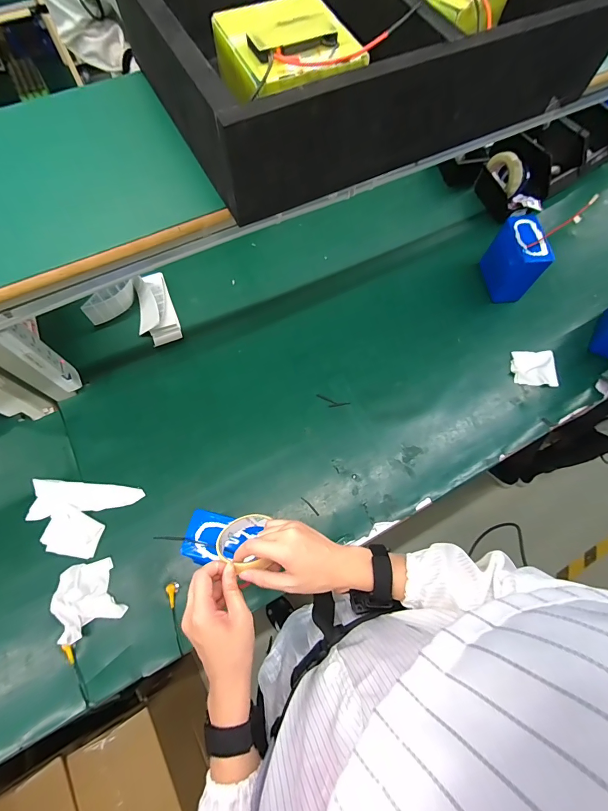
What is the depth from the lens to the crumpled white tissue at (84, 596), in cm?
64.6
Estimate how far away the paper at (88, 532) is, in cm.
70.3
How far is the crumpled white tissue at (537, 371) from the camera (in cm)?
86.9
